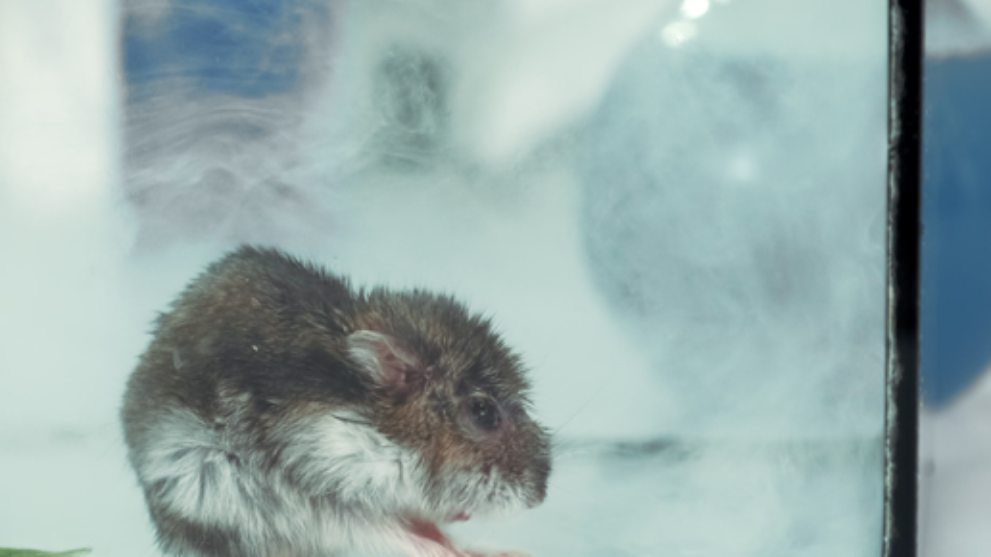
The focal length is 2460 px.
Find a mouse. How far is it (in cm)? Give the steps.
Pixel: (329, 427)
Edges: (125, 392), (548, 465)
Apparent size = √((548 − 125)² + (465 − 392)²) = 429 px
True size ≈ 7.4 cm
Distance from the camera = focal length × true size ÷ apparent size = 2460 × 7.4 ÷ 429 = 42.4 cm
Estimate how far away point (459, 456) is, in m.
0.428
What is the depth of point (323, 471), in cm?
42.5
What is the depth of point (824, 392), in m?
0.430
